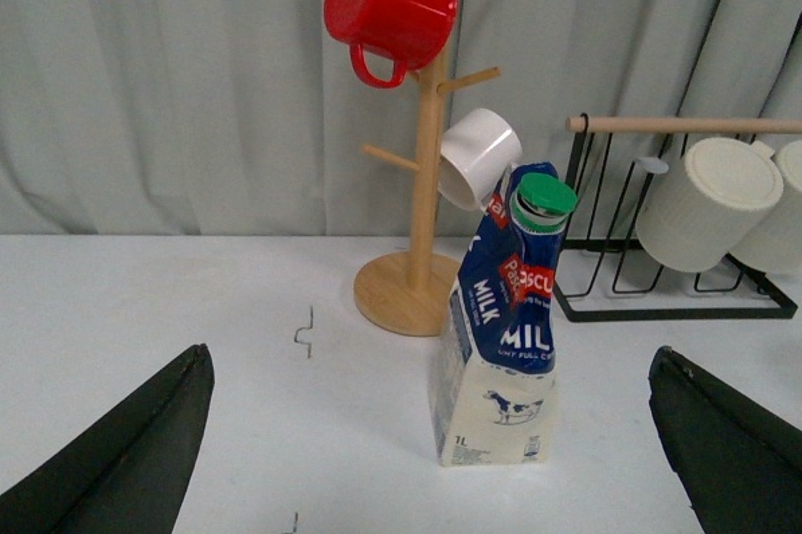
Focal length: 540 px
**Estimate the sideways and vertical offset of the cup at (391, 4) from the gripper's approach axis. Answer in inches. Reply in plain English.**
In the gripper frame, pointing the fingers straight at the cup at (391, 4) calls for a shift of 0.2 inches to the right and 1.1 inches up.

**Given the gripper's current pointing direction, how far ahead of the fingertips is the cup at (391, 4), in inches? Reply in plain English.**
The forward offset of the cup at (391, 4) from the gripper's fingertips along the gripper's pointing direction is 11.7 inches.

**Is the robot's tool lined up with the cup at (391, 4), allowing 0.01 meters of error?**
no

